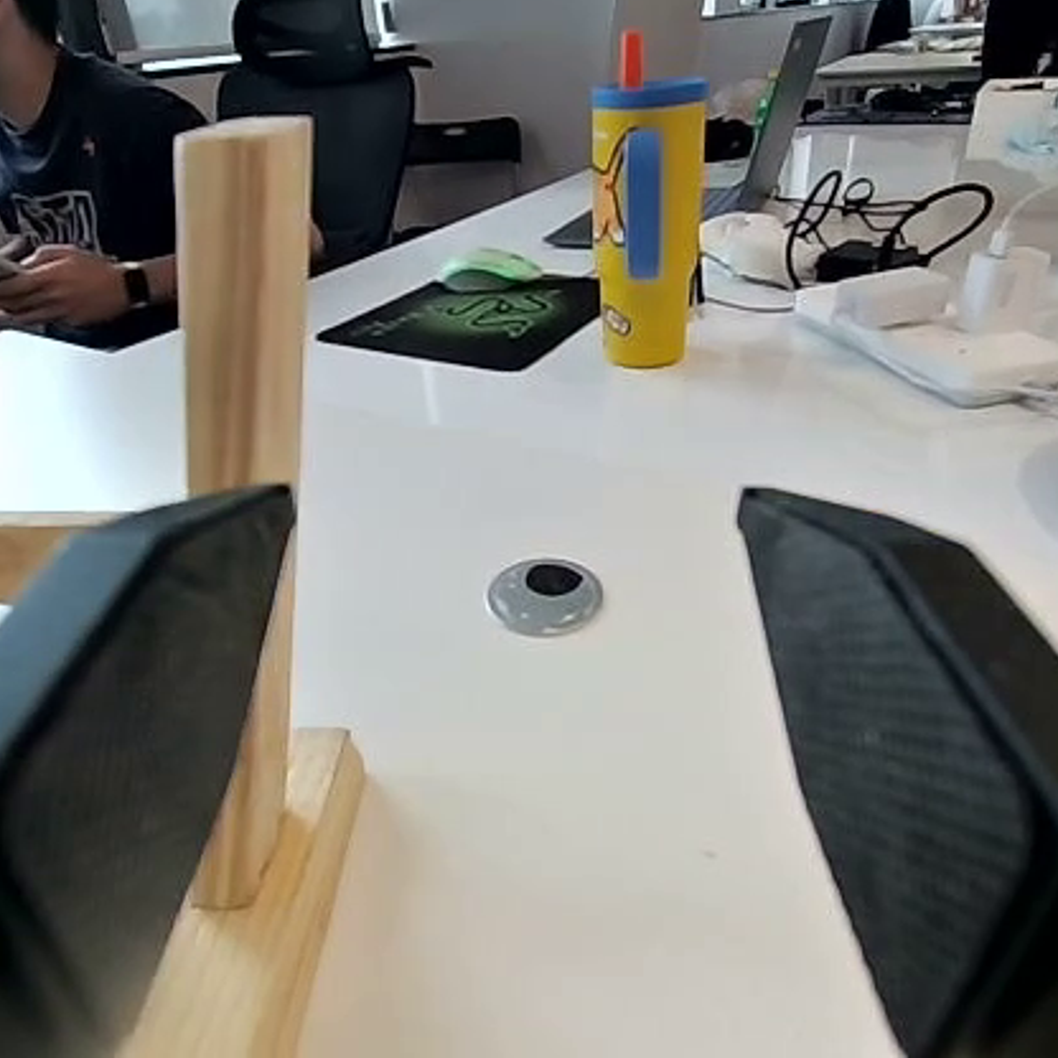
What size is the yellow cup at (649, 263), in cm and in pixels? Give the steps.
Actual size ≈ 20.7 cm
Edges: (649, 85), (649, 367)
Apparent size = 367 - 85 = 282 px
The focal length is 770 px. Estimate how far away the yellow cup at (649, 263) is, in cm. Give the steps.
Depth = focal length * actual size / apparent size = 770 * 20.7 / 282 = 56.5 cm
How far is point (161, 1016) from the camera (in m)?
0.203
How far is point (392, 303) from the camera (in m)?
0.863
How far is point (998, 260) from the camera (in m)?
0.544
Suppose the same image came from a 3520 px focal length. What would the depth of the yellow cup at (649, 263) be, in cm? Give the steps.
Depth = focal length * actual size / apparent size = 3520 * 20.7 / 282 = 258.4 cm
